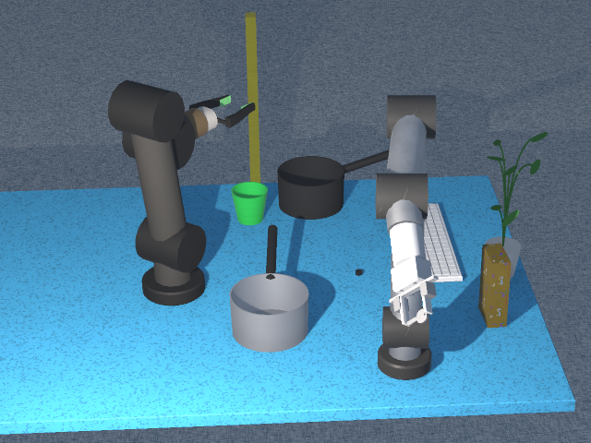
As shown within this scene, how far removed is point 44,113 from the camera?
5840 millimetres

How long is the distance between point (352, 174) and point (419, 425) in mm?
1611

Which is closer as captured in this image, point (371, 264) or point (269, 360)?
point (269, 360)

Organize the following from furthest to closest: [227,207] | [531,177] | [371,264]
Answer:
[531,177] > [227,207] > [371,264]

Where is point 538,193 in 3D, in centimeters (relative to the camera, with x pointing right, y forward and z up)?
(93.8, 513.1, 10.9)

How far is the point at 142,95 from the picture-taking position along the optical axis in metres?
2.739

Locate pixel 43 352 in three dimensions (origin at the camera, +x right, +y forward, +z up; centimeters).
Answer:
(-53.7, 283.9, -27.9)

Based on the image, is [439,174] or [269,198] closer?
[269,198]

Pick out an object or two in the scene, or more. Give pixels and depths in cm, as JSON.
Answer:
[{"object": "box", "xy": [494, 285], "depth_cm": 284.6}, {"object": "pot", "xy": [270, 301], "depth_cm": 295.8}]

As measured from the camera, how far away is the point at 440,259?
3.122 m

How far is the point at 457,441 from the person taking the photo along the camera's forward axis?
3.814 meters

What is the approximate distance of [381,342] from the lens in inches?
112.38

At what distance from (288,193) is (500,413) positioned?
89.9cm

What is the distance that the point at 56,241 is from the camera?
325.4 centimetres

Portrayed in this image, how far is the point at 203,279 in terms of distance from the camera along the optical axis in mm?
3029

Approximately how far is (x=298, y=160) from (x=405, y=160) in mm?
998

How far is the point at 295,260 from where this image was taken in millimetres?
3159

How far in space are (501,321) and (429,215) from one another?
0.491 m
